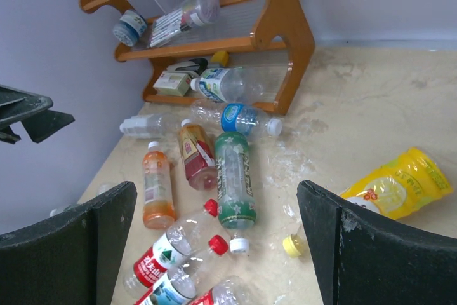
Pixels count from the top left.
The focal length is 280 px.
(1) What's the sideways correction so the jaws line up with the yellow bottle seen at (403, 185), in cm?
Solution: right by 21.7cm
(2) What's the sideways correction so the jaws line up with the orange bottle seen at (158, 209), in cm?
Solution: left by 11.7cm
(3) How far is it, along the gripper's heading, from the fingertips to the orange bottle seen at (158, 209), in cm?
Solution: 17.6cm
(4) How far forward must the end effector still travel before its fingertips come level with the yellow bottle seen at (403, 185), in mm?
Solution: 89mm
